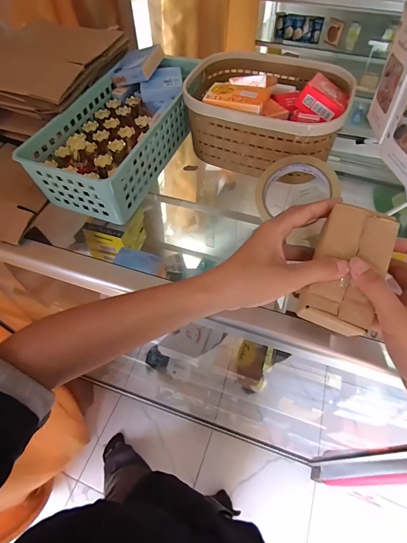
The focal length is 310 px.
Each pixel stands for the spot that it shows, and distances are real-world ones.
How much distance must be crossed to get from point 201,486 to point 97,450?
40.3 centimetres

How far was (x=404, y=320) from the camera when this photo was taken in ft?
0.754

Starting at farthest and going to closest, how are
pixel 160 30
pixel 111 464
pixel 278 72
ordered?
pixel 111 464 > pixel 160 30 > pixel 278 72

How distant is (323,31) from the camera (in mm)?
1371

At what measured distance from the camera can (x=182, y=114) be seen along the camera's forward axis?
1.484ft

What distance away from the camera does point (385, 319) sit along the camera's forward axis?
237mm

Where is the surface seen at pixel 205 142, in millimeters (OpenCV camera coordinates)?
(2, -181, 428)

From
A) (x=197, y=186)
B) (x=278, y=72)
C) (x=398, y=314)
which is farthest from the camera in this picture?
(x=197, y=186)

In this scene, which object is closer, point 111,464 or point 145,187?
point 145,187

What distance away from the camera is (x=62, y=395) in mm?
1184

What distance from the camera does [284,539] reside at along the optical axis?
3.465 feet

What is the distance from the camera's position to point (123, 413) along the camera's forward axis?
1.260 m

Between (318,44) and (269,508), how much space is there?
192.0 centimetres

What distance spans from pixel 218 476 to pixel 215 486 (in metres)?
0.029

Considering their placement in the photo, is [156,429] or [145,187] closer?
[145,187]

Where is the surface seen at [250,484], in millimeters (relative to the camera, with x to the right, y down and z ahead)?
(161, 725, 1115)

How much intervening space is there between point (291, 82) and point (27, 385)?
0.494 m

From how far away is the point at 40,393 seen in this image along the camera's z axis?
0.281m

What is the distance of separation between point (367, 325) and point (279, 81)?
1.234 feet

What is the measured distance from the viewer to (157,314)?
26.8 centimetres

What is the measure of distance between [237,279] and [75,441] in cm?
117.3

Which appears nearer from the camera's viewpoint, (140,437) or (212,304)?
(212,304)

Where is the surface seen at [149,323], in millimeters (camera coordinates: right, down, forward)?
(-46, 44, 271)
